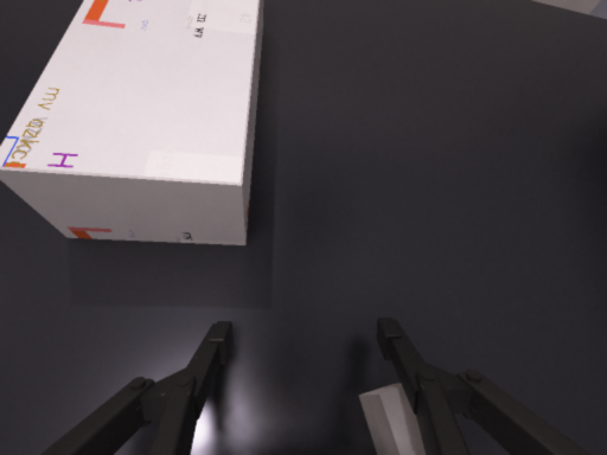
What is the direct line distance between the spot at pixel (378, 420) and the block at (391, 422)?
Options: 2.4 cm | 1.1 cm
1.1 cm
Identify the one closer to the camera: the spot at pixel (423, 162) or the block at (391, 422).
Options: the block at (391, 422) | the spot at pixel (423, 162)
the block at (391, 422)
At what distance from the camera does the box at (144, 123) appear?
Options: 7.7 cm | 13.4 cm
13.4 cm
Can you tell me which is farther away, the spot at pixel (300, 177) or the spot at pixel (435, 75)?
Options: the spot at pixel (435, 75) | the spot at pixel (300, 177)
the spot at pixel (435, 75)
